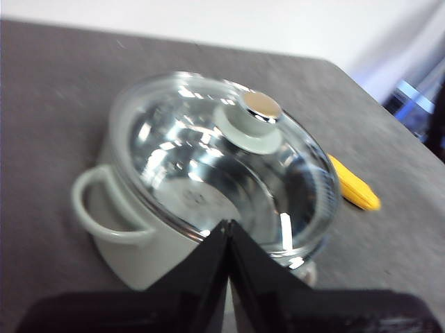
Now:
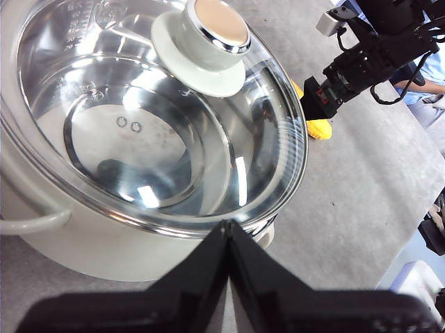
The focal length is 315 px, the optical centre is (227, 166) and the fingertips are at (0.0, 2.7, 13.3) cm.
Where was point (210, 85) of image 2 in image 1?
[255, 146]
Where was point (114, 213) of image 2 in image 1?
[190, 231]
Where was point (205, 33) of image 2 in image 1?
[250, 112]
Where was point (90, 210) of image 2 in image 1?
[171, 229]
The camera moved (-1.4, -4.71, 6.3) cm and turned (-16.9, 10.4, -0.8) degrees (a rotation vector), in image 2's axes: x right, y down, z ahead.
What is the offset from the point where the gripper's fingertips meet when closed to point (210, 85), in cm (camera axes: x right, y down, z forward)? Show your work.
In image 1: (255, 146)
Lens distortion: small
Without the rotation = (255, 146) rotated by (16.9, -10.4, 0.8) degrees = (198, 48)
Shift in y = 48 − 85 = -37 px
Pixels from centre = 48 − 166 = -118 px
Depth = (focal length × move down − pixels from centre × move ahead) ÷ shift = (315 × (-4.71) − (-118) × 6.3) ÷ (-37) = (-1483.65 − (-743.4)) ÷ (-37) = -740.25 ÷ (-37) = 20.0 cm
Right of the camera = (x − centre x) × depth ÷ focal length = (210 − 227) × 20.0 ÷ 315 = -1.1 cm
Down from the camera = (y − centre y) × depth ÷ focal length = (85 − 166) × 20.0 ÷ 315 = -5.1 cm
From the fingertips = (right, down, depth) − fingertips = (-1.1, -5.1, 20.0) − (0.0, 2.7, 13.3) = (-1.1, -7.8, 6.7) cm
If I closed now, would that point be between the fingertips? no
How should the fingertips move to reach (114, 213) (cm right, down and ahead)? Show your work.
In image 1: (190, 231)
Lens distortion: small
Without the rotation = (190, 231) rotated by (16.9, -10.4, 0.8) degrees = (131, 137)
Shift in y = 137 − 213 = -76 px
Pixels from centre = 137 − 166 = -29 px
Depth = (focal length × move down − pixels from centre × move ahead) ÷ shift = (315 × (-4.71) − (-29) × 6.3) ÷ (-76) = (-1483.65 − (-182.7)) ÷ (-76) = -1300.95 ÷ (-76) = 17.1 cm
Right of the camera = (x − centre x) × depth ÷ focal length = (114 − 227) × 17.1 ÷ 315 = -6.1 cm
Down from the camera = (y − centre y) × depth ÷ focal length = (213 − 166) × 17.1 ÷ 315 = 2.6 cm
From the fingertips = (right, down, depth) − fingertips = (-6.1, 2.6, 17.1) − (0.0, 2.7, 13.3) = (-6.1, -0.1, 3.8) cm
If I closed now, would that point be between the fingertips? no
